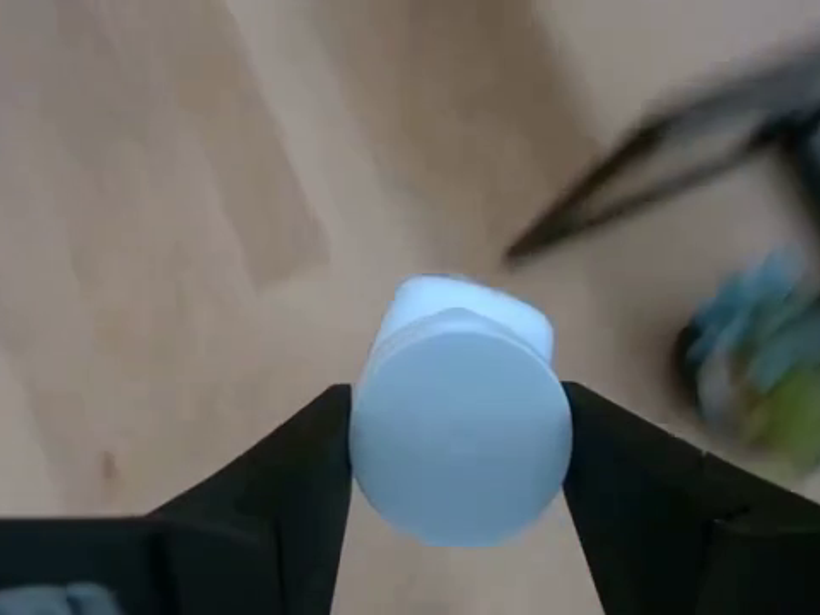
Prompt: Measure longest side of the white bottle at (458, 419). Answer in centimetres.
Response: Lengthwise, the white bottle at (458, 419) comes in at around 5.2 centimetres.

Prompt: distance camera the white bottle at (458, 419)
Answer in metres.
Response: The white bottle at (458, 419) has a depth from the camera of 0.091 metres.

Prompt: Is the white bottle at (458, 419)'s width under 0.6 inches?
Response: No.

